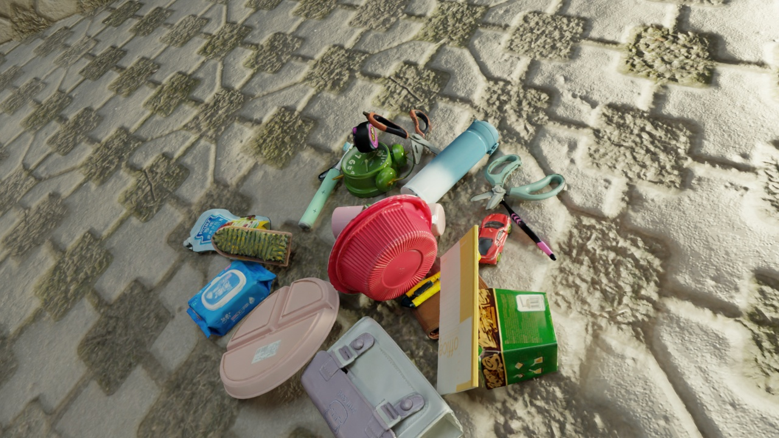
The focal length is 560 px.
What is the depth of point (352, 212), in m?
0.951
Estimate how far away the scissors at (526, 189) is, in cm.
97.2
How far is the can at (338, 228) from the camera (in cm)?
92.6
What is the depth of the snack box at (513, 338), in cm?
74.7
